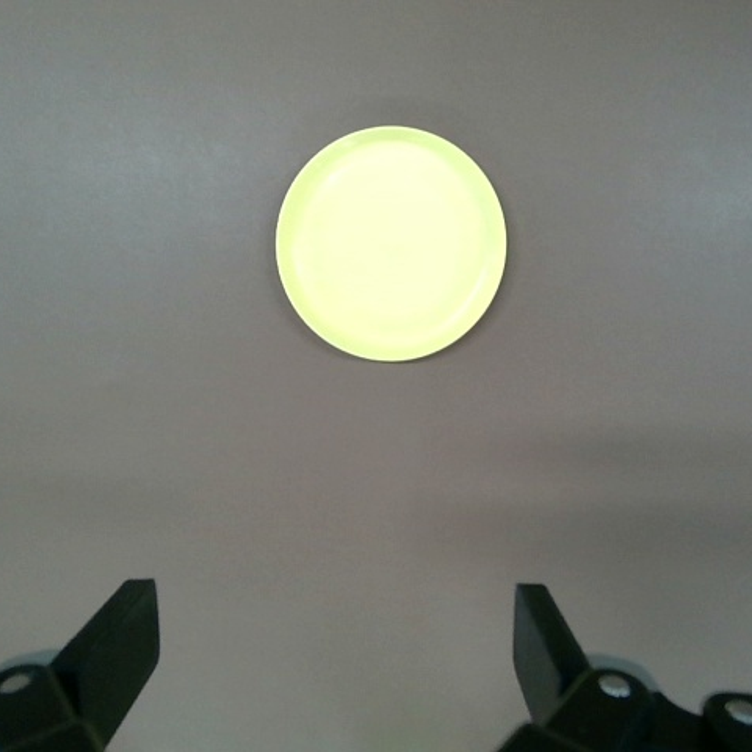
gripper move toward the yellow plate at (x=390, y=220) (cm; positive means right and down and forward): 2, -15, 35
